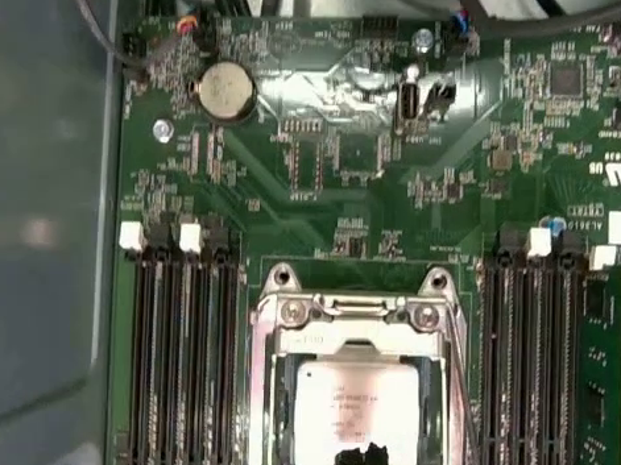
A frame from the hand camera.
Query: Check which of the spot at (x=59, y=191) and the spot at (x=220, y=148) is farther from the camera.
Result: The spot at (x=220, y=148)
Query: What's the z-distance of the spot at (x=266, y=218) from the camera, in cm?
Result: Approximately 19.0 cm
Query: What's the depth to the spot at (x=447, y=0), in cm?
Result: Approximately 20.7 cm
